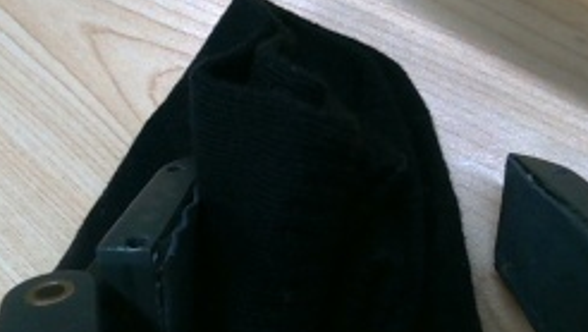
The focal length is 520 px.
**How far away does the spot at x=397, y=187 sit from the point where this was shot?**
0.086 m.

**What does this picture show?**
It shows a black cloth on a light wood-grain surface, seen between the dark jaws of a gripper.

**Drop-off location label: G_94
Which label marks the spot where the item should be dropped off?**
The drop-off location is labelled G_94.

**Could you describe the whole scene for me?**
A piece of dark, ribbed fabric lies bunched up on a pale surface with a wood-grain pattern. Dark gripper parts come in from the lower left and the right edge, with the fabric between them.

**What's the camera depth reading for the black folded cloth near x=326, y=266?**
0.082 m.

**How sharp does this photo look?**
Rather soft and slightly blurry.

